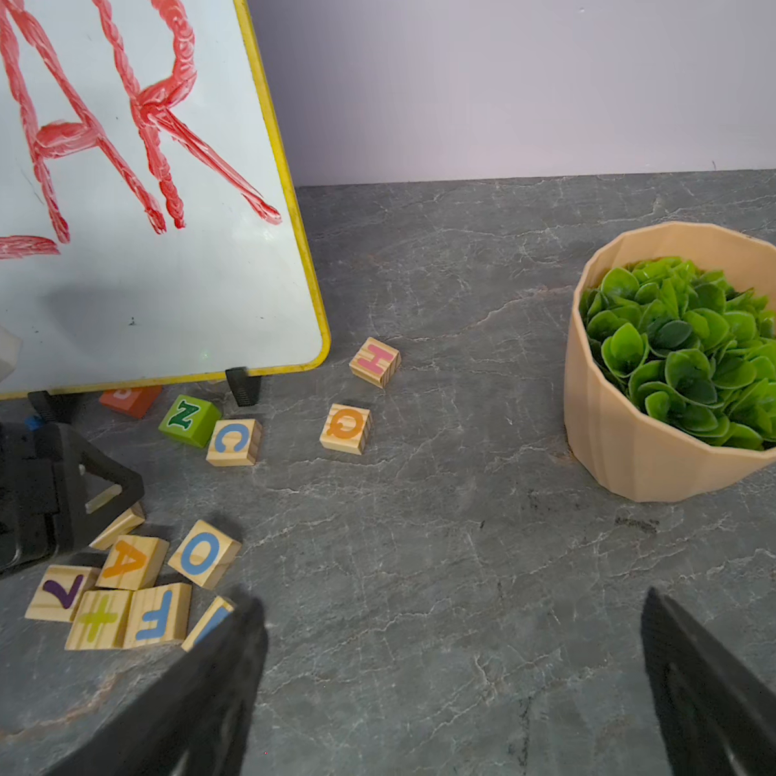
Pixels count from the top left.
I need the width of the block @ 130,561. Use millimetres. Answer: 34
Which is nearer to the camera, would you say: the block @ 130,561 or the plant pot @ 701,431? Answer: plant pot
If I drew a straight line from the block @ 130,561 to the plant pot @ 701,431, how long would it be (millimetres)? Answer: 342
